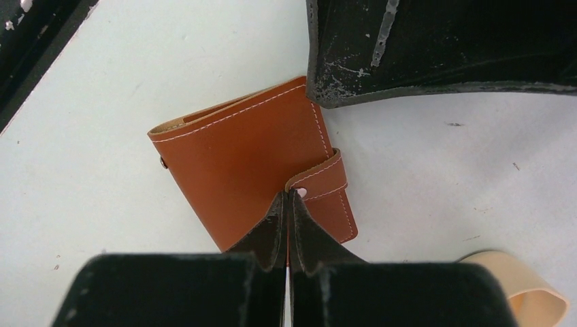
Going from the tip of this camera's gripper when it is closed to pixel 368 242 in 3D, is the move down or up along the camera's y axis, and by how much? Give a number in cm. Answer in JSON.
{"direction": "down", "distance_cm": 4.0}

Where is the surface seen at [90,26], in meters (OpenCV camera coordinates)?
(-0.080, -0.054, 0.115)

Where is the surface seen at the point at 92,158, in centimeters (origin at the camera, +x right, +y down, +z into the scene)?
(-9.6, -0.3, 14.1)

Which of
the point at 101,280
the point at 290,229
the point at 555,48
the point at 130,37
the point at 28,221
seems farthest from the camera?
the point at 28,221

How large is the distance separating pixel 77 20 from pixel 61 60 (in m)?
0.018

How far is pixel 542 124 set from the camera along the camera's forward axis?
18.9 cm

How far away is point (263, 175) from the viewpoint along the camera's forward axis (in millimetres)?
145

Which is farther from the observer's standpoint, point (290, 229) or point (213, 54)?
point (213, 54)

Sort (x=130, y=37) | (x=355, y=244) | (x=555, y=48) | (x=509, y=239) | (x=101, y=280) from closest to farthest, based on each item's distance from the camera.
(x=101, y=280) → (x=555, y=48) → (x=130, y=37) → (x=355, y=244) → (x=509, y=239)

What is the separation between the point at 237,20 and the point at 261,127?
0.152ft

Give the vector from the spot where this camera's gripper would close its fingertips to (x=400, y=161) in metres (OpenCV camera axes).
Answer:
(0.069, -0.018, 0.031)

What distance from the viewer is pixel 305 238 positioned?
86 millimetres

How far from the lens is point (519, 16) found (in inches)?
2.50

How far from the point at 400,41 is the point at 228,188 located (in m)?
0.099

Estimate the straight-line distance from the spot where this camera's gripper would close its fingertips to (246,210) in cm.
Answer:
2.3

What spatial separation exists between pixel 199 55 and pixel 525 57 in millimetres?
115

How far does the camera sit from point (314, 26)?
9.3 cm

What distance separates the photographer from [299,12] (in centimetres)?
12.8

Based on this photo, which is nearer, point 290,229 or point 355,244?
point 290,229

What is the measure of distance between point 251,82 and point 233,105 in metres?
0.019

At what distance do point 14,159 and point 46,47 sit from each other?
57 mm

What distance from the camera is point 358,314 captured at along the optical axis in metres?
0.029

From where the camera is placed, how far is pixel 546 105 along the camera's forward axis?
0.182 m

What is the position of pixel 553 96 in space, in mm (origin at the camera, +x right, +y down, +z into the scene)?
(162, -42, 180)

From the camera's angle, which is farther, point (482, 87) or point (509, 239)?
point (509, 239)

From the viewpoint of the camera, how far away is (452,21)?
2.83 inches

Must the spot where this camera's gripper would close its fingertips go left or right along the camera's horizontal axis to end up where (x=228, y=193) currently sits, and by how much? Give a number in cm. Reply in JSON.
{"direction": "left", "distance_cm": 2.9}
